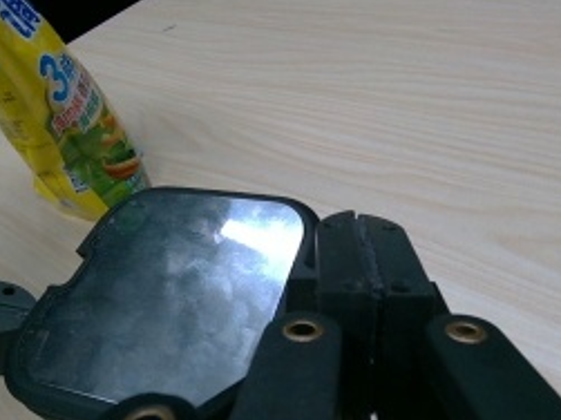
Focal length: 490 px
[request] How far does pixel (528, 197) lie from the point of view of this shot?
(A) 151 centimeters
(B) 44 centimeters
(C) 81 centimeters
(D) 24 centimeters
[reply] (D)
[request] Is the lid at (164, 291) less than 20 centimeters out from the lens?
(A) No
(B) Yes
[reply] (B)
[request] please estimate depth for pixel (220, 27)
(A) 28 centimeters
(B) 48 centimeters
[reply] (B)
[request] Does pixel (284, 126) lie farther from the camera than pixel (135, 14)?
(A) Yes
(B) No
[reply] (B)
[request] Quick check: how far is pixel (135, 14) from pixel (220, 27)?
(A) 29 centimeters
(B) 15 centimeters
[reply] (B)
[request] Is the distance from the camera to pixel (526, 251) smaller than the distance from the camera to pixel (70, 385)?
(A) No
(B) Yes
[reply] (A)
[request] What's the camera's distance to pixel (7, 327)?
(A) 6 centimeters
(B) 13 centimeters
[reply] (B)
